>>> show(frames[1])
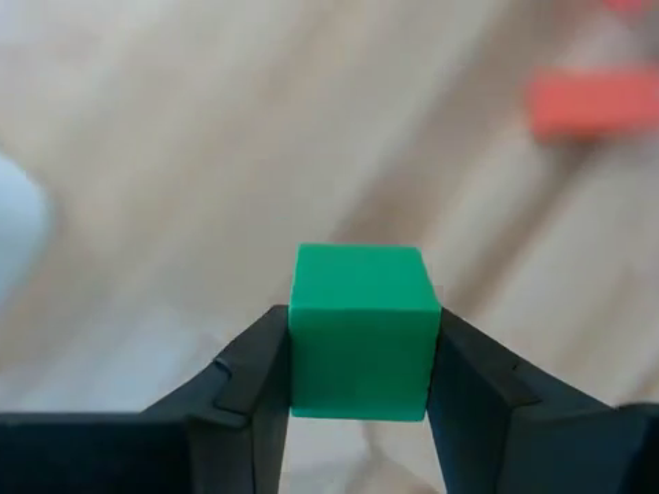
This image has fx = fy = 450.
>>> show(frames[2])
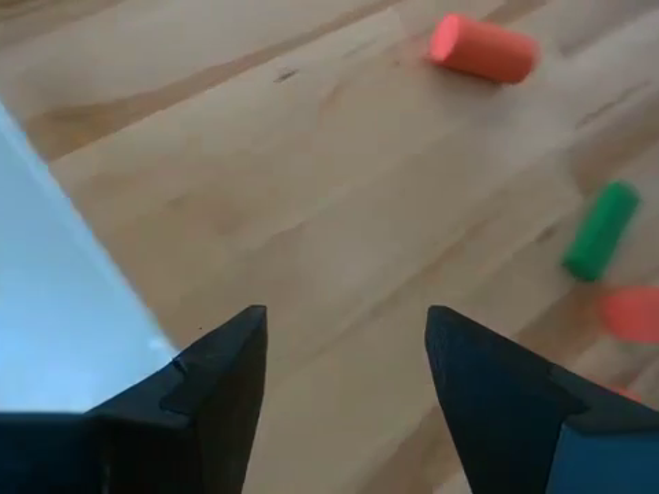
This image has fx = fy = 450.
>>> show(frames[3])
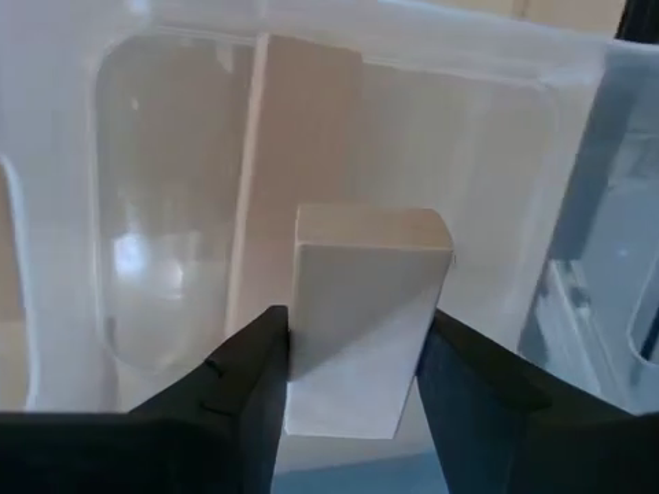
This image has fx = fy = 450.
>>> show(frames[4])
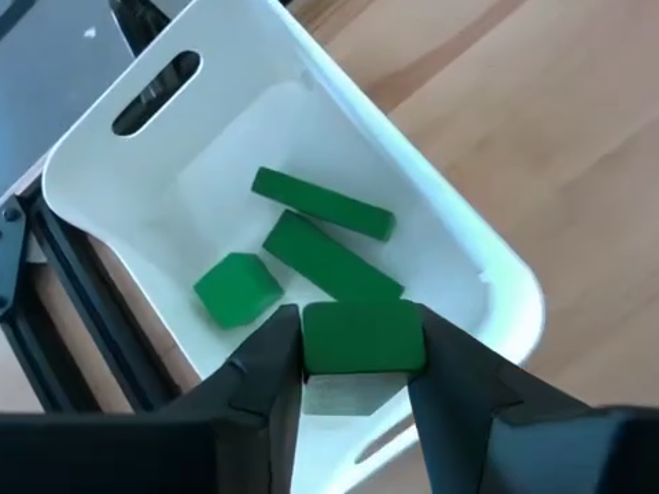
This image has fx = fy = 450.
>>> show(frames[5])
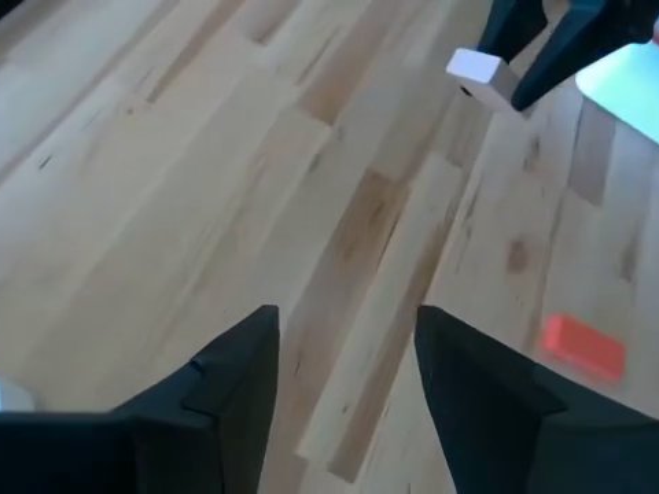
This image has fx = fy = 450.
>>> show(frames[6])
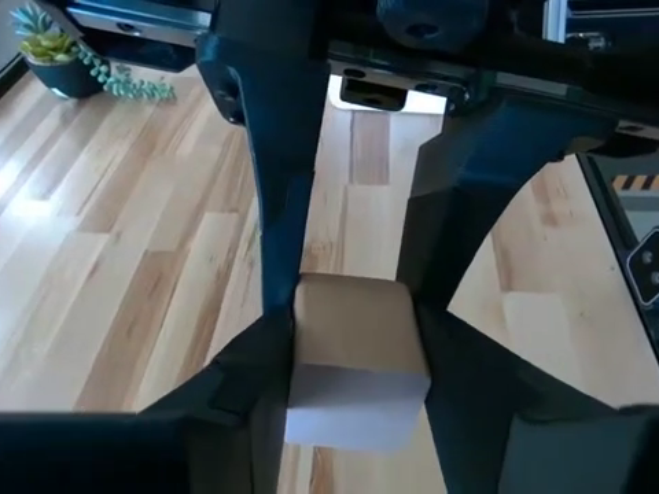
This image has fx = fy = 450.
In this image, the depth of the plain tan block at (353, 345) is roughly 9.4 cm.
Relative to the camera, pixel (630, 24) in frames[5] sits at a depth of 24.7 cm.
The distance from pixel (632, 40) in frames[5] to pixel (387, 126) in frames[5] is 19.6 cm.
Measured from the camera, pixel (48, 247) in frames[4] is 27.5 cm away.
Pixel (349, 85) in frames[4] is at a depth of 17.1 cm.
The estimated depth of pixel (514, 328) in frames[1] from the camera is 23.1 cm.
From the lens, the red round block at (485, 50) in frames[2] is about 28.0 cm away.
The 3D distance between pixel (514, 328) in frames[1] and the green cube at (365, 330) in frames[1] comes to 17.0 cm.
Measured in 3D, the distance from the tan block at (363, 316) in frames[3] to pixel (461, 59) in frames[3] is 11.7 cm.
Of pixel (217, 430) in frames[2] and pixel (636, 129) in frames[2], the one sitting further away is pixel (636, 129) in frames[2].
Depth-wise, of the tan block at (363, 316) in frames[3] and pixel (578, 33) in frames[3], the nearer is the tan block at (363, 316) in frames[3].
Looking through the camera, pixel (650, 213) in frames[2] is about 34.9 cm away.
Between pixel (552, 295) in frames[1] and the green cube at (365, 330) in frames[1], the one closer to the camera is the green cube at (365, 330) in frames[1].
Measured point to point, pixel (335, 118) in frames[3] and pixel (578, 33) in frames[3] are 11.2 cm apart.
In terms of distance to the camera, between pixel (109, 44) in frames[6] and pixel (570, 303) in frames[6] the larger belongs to pixel (570, 303) in frames[6].
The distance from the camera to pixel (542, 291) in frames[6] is 35.0 cm.
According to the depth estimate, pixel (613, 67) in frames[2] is 35.1 cm from the camera.
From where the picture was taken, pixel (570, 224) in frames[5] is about 42.5 cm away.
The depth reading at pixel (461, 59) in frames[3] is 16.4 cm.
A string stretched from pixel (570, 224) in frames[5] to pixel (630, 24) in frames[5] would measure 21.3 cm.
